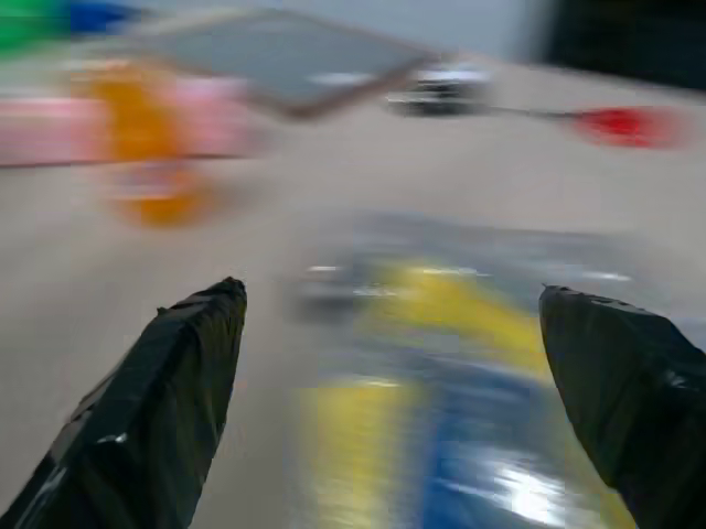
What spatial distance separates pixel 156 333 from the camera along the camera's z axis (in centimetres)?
6.9

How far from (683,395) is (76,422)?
82mm

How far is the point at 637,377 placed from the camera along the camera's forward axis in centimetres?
6.7

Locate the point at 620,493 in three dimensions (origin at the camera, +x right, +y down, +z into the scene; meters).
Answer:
(0.045, 0.037, 0.071)

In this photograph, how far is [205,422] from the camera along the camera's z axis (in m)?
0.074

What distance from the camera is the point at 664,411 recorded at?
0.062 metres

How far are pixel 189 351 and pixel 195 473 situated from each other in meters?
0.021

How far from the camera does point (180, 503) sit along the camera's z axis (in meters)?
0.066

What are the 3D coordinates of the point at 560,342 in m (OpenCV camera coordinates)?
(0.046, 0.016, 0.094)

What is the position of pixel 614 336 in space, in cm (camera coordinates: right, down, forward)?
(4.5, 1.2, 7.4)

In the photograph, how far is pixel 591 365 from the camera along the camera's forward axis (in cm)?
8.1

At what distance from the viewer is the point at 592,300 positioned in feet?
0.276

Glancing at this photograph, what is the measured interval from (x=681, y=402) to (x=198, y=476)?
0.073 m

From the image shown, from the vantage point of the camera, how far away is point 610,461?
0.074 meters

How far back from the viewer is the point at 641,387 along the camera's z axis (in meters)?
0.066
